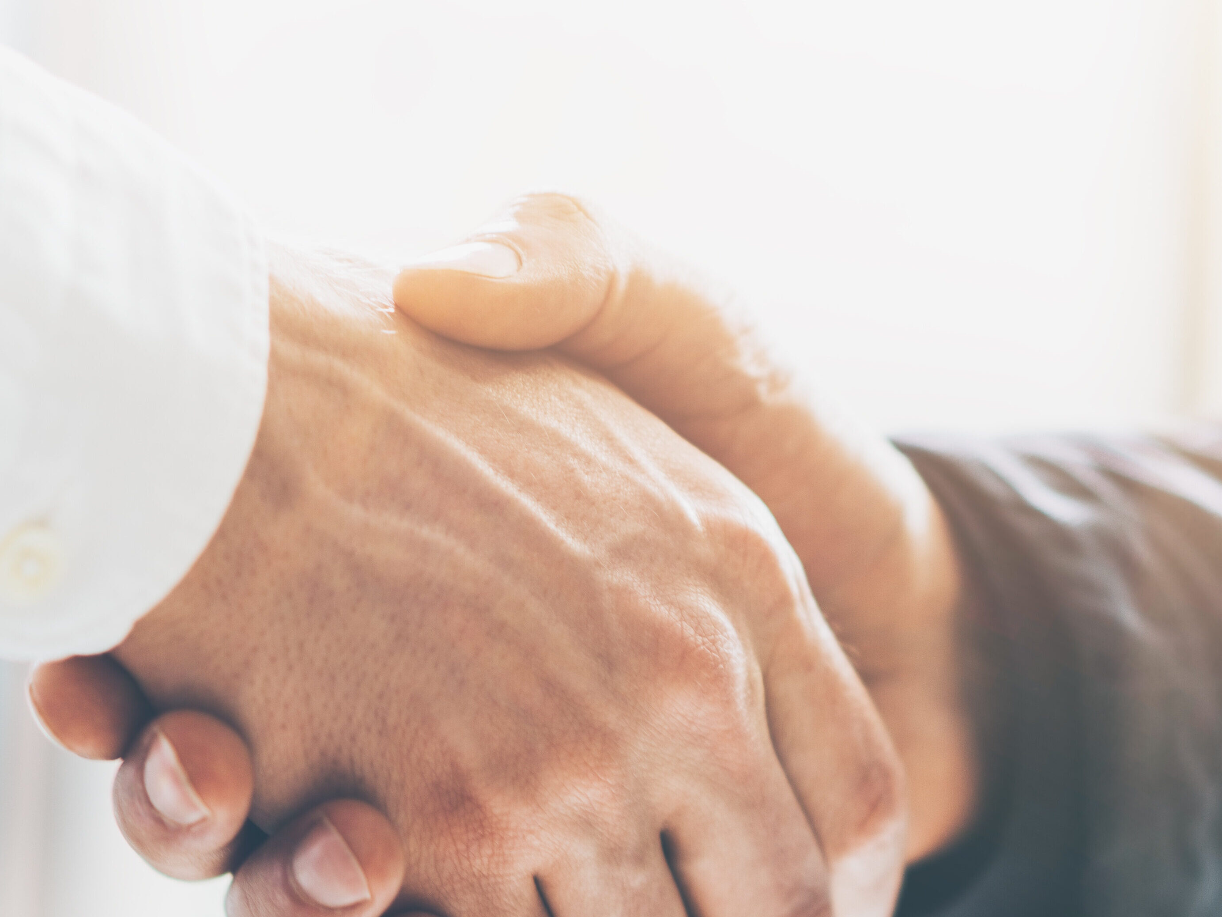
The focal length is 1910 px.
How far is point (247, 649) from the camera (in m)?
0.342
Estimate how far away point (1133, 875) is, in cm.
41.2
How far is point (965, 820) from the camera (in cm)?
42.4
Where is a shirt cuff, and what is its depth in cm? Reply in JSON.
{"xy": [94, 378], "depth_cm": 29.8}
